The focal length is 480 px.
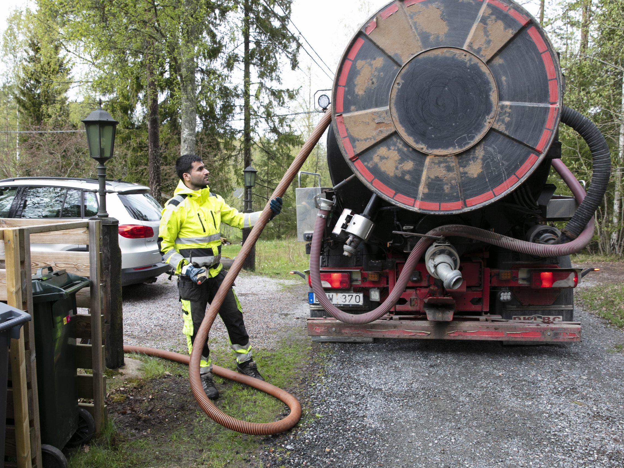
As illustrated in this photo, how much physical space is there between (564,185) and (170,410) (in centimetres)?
993

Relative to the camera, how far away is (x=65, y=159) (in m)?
19.9

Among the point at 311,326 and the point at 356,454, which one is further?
the point at 311,326

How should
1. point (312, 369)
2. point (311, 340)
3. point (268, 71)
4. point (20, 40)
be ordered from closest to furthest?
point (312, 369) → point (311, 340) → point (268, 71) → point (20, 40)

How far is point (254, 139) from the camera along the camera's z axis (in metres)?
19.3

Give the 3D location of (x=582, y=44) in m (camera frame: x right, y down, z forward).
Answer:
(6.56, -4.61, 11.80)

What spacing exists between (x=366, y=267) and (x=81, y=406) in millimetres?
2837

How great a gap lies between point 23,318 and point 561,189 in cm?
1222

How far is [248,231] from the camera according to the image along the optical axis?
10.5 meters

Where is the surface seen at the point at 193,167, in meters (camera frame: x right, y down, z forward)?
(-0.93, -0.52, 3.74)

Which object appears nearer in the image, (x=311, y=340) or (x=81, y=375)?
(x=81, y=375)

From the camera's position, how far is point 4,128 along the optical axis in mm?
30772

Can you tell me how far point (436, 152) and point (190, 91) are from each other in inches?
425

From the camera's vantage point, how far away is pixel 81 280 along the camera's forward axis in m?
2.92

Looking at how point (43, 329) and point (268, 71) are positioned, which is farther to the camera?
point (268, 71)

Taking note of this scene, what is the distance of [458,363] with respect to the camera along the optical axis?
445 cm

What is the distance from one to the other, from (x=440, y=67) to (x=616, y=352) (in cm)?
350

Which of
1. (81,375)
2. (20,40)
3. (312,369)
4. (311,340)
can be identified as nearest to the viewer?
(81,375)

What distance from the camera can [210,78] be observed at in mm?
13979

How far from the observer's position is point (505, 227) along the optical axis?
171 inches

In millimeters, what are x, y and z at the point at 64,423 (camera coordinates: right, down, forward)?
(-1392, 1063, 2660)

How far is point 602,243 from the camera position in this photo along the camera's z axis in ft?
44.7

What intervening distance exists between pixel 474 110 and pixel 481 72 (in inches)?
10.3
